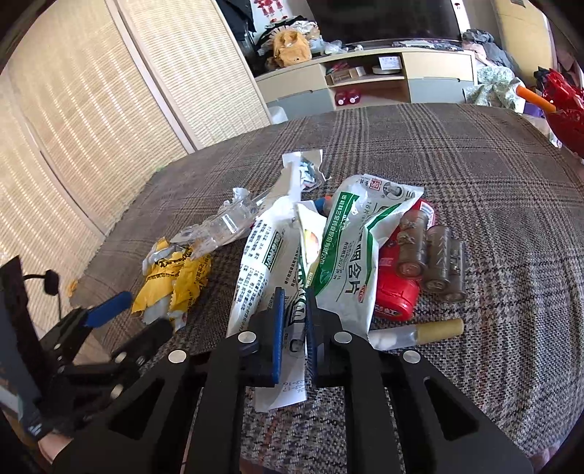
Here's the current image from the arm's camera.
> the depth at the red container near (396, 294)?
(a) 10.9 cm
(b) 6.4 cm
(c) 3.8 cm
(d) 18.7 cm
a
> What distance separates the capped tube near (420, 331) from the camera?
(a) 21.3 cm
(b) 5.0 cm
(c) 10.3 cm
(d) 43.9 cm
c
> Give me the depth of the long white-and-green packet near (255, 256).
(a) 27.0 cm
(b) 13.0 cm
b
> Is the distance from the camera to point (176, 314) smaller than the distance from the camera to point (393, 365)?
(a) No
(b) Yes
a
